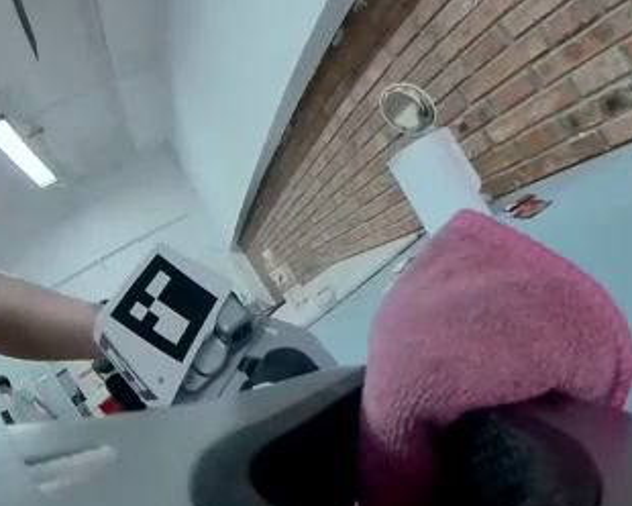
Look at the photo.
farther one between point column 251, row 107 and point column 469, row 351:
point column 251, row 107
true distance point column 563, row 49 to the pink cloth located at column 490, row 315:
63.5cm
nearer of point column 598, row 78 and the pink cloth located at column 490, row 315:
the pink cloth located at column 490, row 315
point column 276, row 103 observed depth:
113.6cm
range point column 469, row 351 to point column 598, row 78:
62.9cm
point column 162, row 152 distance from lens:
418.9cm
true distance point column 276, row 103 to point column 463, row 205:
89.2cm
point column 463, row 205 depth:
54.0cm
